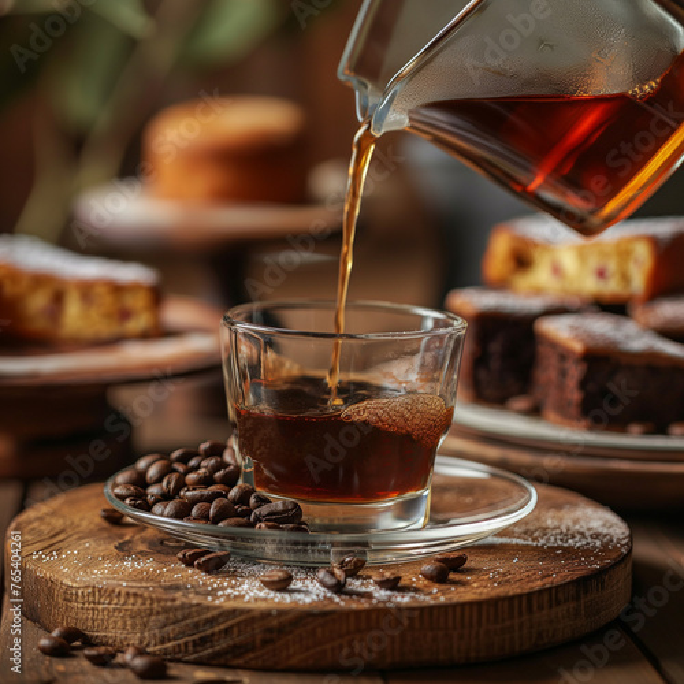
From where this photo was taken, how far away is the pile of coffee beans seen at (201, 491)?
528 mm
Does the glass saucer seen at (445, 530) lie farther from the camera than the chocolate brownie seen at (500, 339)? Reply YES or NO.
NO
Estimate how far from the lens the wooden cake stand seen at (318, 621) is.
470 mm
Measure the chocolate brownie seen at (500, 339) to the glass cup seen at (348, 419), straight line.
248 mm
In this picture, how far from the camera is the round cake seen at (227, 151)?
1067 mm
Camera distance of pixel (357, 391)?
524 mm
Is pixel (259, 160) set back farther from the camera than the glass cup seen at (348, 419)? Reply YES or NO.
YES
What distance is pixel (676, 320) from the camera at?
718 mm
